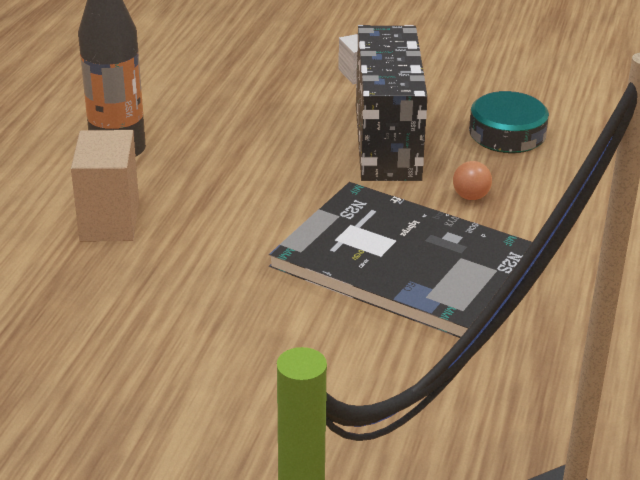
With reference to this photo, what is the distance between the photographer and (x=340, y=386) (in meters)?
1.09

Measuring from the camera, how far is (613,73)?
1.56 meters

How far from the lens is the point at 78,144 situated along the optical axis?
1247 mm

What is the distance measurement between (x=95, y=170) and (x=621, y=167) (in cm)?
58.3

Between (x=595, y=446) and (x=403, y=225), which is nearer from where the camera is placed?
(x=595, y=446)

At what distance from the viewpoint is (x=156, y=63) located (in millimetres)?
1571

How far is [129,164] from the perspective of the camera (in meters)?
1.24

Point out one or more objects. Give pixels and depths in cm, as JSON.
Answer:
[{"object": "ball", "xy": [472, 180], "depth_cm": 130.2}, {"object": "box", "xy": [105, 185], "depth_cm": 122.4}]

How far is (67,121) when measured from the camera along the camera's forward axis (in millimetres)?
1453

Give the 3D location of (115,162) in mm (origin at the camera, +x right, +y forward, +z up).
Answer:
(-193, 1221, 73)

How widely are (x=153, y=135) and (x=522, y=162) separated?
0.40m

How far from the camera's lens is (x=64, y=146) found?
140.8 centimetres

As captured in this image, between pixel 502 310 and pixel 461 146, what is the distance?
0.63 meters

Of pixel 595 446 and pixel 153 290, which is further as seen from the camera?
pixel 153 290

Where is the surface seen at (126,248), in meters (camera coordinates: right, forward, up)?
(-0.187, 1.252, -0.008)

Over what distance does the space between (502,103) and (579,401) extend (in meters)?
0.59

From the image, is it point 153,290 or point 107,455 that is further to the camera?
point 153,290

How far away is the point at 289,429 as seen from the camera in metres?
0.76
